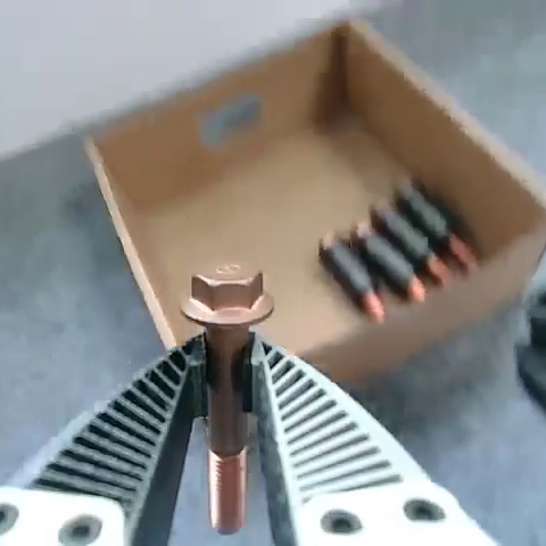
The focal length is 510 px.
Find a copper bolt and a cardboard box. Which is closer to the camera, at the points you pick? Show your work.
Copper bolt: at (229, 300), depth ≈ 11.6 cm
Cardboard box: at (266, 158), depth ≈ 36.5 cm
Comparison: 11.6 < 36.5
Answer: copper bolt
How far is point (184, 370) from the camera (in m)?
0.121
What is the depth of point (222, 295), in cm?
11.4
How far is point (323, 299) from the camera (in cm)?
29.8
